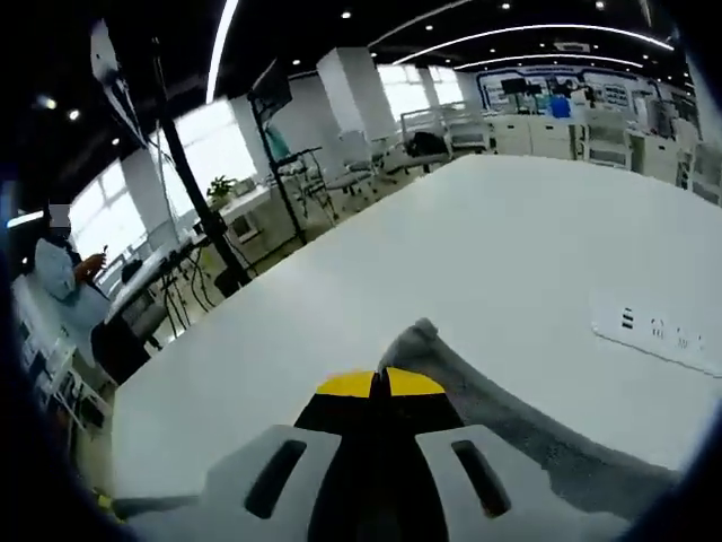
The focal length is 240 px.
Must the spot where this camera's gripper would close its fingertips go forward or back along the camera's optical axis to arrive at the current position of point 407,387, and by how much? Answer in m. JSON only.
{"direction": "back", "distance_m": 0.038}

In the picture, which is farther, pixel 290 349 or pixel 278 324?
pixel 278 324

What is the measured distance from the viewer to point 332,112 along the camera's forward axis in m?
4.001

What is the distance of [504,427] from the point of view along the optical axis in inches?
4.08

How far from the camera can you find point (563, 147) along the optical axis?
1.440 metres

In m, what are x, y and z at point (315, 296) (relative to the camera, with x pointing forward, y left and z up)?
(0.299, 0.075, -0.043)

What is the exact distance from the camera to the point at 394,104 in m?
4.286

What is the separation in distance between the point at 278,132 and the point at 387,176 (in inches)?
93.05

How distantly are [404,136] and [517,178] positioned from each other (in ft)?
7.385

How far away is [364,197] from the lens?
3085 millimetres

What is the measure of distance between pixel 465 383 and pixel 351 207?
286.0cm

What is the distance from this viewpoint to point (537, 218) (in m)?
0.297

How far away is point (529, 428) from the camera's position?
93 millimetres

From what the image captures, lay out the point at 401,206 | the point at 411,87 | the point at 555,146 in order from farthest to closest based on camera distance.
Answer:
the point at 411,87 > the point at 555,146 > the point at 401,206

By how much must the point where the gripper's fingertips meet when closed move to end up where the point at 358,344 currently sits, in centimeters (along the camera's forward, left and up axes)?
(8.6, 2.5, -2.2)

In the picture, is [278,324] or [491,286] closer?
[491,286]

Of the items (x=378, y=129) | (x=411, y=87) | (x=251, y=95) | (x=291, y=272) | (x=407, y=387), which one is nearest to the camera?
(x=407, y=387)

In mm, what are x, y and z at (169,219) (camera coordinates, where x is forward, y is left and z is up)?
(307, 366, 77)

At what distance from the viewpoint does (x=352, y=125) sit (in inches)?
140.70

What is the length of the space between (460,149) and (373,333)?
8.276 ft

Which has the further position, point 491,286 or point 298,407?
point 491,286

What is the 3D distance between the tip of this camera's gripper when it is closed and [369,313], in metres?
0.120

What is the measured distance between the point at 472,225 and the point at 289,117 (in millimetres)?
4491

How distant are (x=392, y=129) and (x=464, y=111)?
2049 mm

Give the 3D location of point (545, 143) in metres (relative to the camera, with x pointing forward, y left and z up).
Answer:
(1.569, -1.587, 1.094)

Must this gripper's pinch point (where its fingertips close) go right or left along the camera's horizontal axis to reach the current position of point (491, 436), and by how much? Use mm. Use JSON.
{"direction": "right", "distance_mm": 24}

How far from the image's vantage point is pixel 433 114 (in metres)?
2.189
